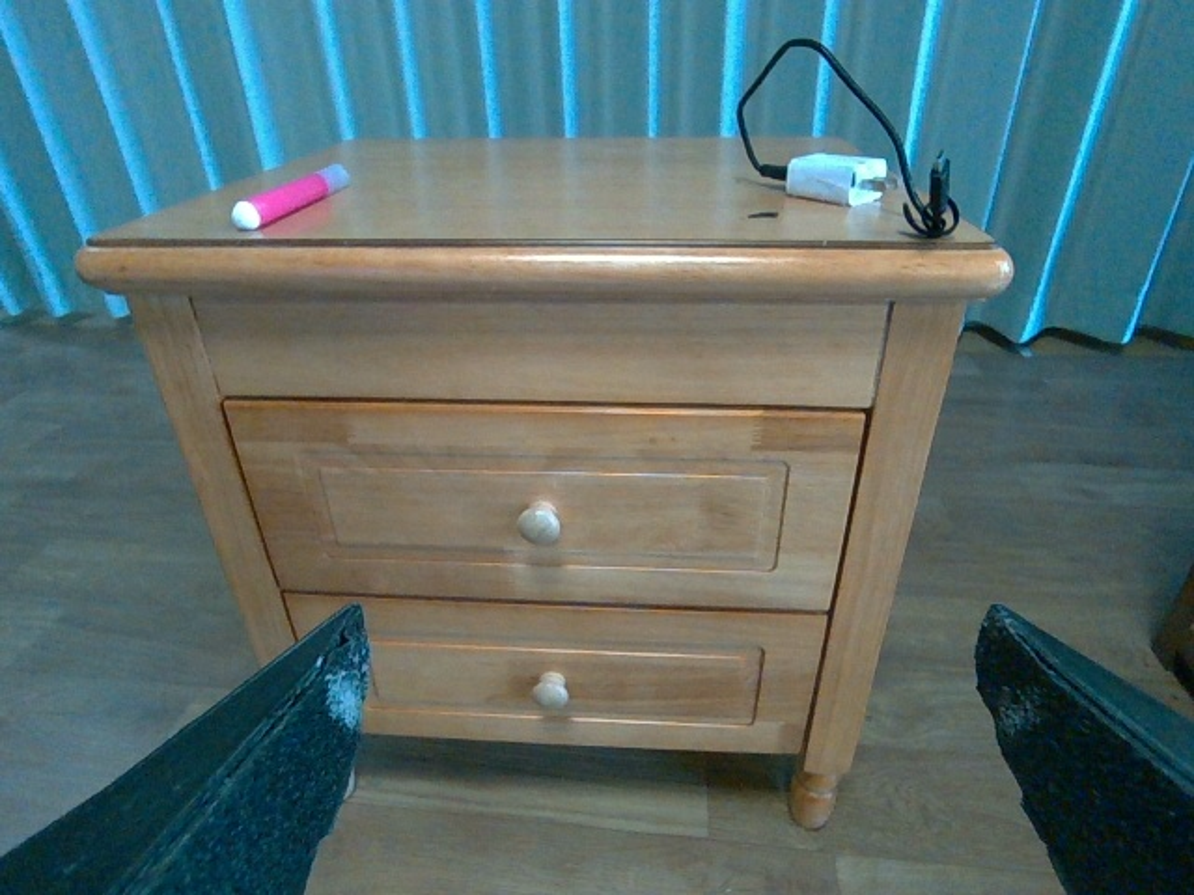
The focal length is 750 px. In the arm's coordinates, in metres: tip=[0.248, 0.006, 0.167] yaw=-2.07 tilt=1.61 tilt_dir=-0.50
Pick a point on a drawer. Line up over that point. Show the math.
Drawer: at (411, 500)
Spot straight below the gripper: below the picture
Error right in the picture ≈ -0.131 m
Error up in the picture ≈ 0.315 m
Picture right, in the arm's axes = (cos(yaw), sin(yaw)) = (cos(-2.07), sin(-2.07)) = (-0.479, -0.878)
Picture up, in the arm's axes = (-sin(yaw), cos(yaw)) = (0.878, -0.479)
Move = error right * picture right + error up * picture up = -0.131 * (-0.479, -0.878) + 0.315 * (0.878, -0.479) = (0.339, -0.036) m
New position = tip + move = (0.248, 0.006) + (0.339, -0.036) = (0.587, -0.030) m
Length of the move = sqrt(0.339^2 + (-0.036)^2) = 0.341 m
Already lined up (within 0.02 m)? 0.341 >= 0.02, so no
